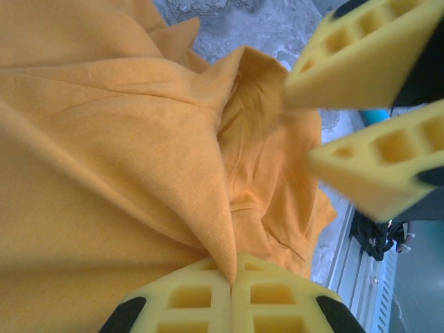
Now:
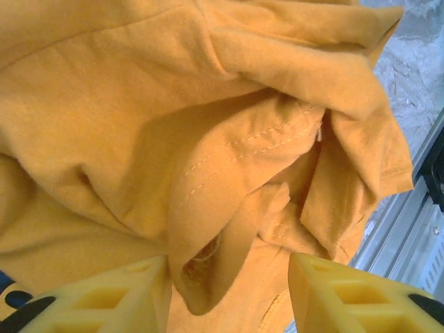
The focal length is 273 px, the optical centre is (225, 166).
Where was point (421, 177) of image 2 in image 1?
[353, 237]
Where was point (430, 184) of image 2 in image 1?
[361, 242]
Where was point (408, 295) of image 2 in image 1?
on the gripper
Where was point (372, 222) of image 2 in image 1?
hidden
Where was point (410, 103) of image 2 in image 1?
hidden
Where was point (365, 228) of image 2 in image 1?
hidden
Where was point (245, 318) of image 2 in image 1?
out of view
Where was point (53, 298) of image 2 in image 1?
on the gripper
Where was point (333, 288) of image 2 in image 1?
on the gripper
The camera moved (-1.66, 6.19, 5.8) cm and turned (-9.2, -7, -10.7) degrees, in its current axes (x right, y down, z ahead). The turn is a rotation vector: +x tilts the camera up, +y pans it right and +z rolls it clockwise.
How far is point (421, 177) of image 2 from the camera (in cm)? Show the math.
In image 1: (353, 237)
Lens distortion: small
Corrected for the turn = (353, 237) rotated by (9.2, 7, 10.7) degrees = (378, 221)
Disparity in y = 221 − 177 = 44 px
Pixels from centre = 221 − 166 = 55 px
Depth = (focal length × move down − pixels from centre × move ahead) ÷ disparity = (273 × 6.19 − 55 × 5.8) ÷ 44 = (1689.87 − 319) ÷ 44 = 1370.87 ÷ 44 = 31.2 cm
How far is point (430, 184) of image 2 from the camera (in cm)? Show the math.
In image 1: (361, 242)
Lens distortion: small
Corrected for the turn = (361, 242) rotated by (9.2, 7, 10.7) degrees = (385, 227)
Disparity in x = 385 − 430 = -45 px
Pixels from centre = 385 − 225 = 160 px
Depth = (focal length × move right − pixels from centre × move ahead) ÷ disparity = (273 × (-1.66) − 160 × 5.8) ÷ (-45) = (-453.18 − 928) ÷ (-45) = -1381.18 ÷ (-45) = 30.7 cm
